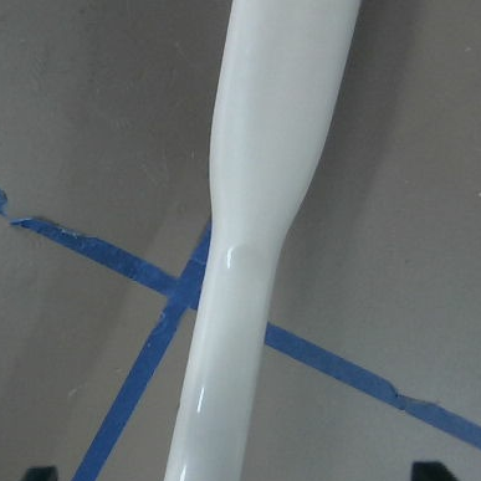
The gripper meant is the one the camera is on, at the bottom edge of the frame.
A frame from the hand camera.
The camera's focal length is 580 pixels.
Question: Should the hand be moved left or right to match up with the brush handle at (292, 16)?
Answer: Right.

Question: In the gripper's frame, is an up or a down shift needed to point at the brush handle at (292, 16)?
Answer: Up.

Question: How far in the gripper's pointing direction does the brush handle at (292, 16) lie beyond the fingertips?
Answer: 25 mm.

